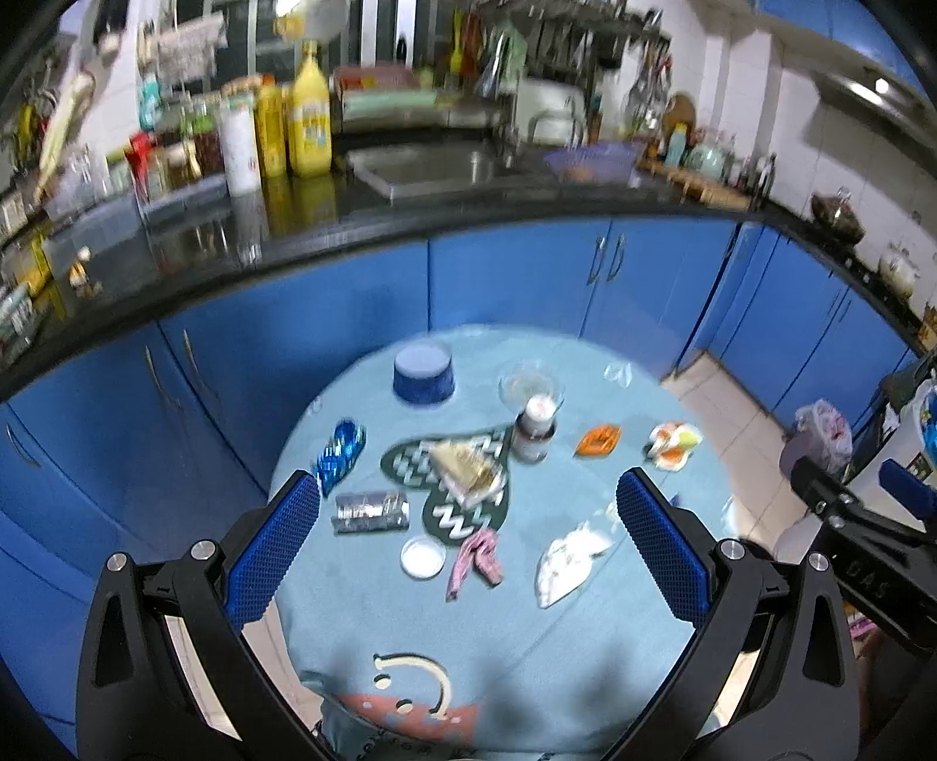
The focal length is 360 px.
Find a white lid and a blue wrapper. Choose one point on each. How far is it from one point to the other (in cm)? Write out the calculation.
White lid: at (422, 558), depth ≈ 30.1 cm
Blue wrapper: at (340, 454), depth ≈ 35.4 cm
Gap across the image ≈ 12.5 cm
Depth gap = 35.4 - 30.1 = 5.3 cm
Straight-line distance = sqrt(gap across the image^2 + depth gap^2) = sqrt(12.5^2 + 5.3^2) = 13.6 cm
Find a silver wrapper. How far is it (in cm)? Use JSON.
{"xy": [369, 513], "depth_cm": 32.7}
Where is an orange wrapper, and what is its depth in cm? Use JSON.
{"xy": [598, 441], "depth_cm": 40.2}
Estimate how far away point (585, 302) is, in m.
0.717
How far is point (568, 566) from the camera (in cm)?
28.3
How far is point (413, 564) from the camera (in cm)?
29.5
